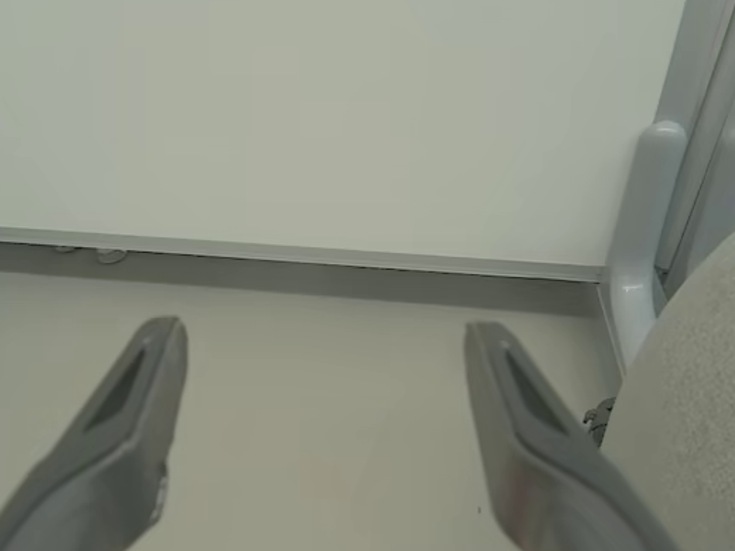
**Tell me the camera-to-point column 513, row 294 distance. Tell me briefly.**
It's 80.4 cm away.

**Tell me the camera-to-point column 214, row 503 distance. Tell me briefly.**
It's 57.6 cm away.

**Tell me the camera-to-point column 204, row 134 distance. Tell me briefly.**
It's 67.4 cm away.

